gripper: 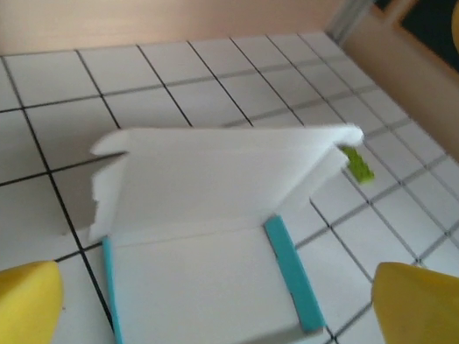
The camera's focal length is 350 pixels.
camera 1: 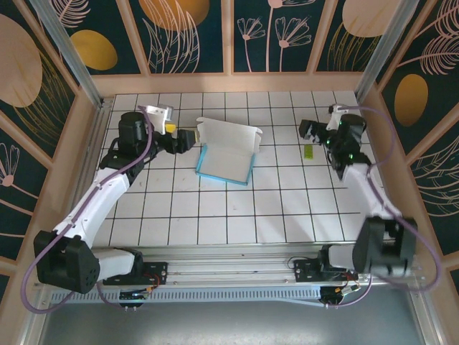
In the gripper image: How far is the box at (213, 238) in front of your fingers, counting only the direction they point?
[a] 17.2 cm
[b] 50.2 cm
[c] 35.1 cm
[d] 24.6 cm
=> d
